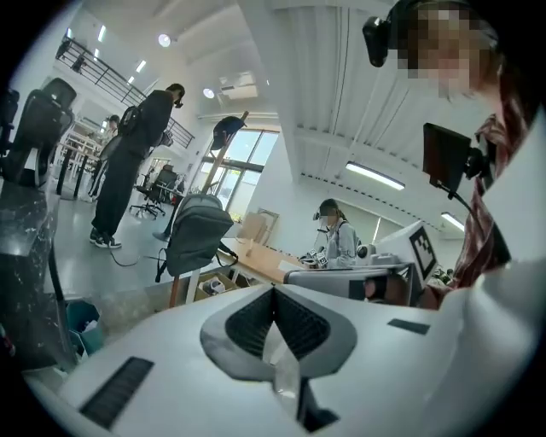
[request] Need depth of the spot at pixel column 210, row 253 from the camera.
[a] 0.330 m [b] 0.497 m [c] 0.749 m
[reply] c
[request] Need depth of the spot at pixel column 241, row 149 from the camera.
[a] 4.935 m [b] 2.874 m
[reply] a
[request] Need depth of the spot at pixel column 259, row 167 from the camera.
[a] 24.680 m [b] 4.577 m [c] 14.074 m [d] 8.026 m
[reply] b
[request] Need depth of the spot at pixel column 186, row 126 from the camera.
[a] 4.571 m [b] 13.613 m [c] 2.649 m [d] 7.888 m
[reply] a
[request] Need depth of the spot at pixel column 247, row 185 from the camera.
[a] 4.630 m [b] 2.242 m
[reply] a
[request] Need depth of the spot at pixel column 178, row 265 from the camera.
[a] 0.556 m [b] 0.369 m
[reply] a
